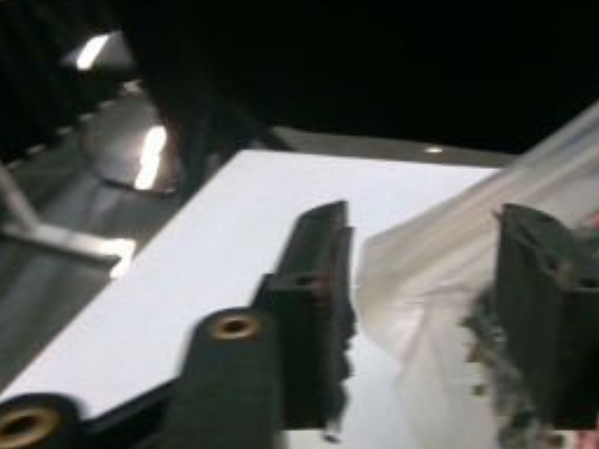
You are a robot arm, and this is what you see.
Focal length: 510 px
Question: Estimate the distance from the camera to pixel column 47, row 80. Report lengths in m.
Answer: 2.21 m

Question: Estimate depth: pixel column 111, row 258. Report lengths in m.
Answer: 1.58 m

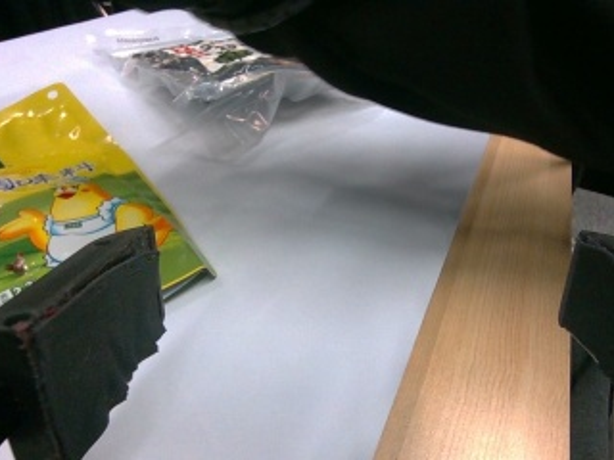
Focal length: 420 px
Question: Estimate the distance from the camera to pixel column 221, row 292. Report lengths in m.
Answer: 0.20 m

Question: Estimate depth: pixel column 495, row 294. Report lengths in m.
Answer: 0.24 m

